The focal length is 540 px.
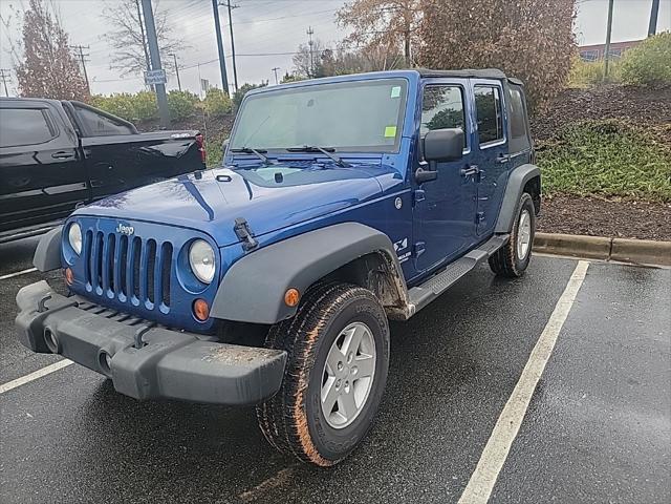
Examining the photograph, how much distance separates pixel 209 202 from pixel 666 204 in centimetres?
630

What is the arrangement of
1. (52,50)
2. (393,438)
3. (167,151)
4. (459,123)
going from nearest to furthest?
(393,438), (459,123), (167,151), (52,50)

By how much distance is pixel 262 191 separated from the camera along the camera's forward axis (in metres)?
2.75

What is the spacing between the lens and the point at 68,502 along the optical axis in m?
2.38

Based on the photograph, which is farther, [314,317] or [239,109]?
[239,109]

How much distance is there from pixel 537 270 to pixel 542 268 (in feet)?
0.31

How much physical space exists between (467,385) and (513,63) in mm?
7289

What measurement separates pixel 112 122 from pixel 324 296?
19.2ft

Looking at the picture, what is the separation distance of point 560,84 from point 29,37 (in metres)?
15.6

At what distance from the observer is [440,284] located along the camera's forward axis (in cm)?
356

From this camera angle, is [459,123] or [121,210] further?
[459,123]

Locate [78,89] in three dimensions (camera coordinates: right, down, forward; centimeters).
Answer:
(-804, -506, 1675)

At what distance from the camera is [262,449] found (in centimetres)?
269

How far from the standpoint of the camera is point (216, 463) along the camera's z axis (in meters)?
2.60

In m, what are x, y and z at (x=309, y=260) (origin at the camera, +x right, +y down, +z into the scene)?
(-0.11, 0.04, 2.23)

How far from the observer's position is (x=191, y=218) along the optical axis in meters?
2.33

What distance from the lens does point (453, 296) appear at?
185 inches

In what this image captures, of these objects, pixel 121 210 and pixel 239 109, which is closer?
pixel 121 210

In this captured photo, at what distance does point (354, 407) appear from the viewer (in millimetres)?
2627

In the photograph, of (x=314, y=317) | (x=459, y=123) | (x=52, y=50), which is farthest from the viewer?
(x=52, y=50)

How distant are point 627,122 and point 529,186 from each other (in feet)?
18.9

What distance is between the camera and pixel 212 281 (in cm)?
221

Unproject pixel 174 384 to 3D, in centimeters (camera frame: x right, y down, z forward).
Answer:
(-62, 51, 205)
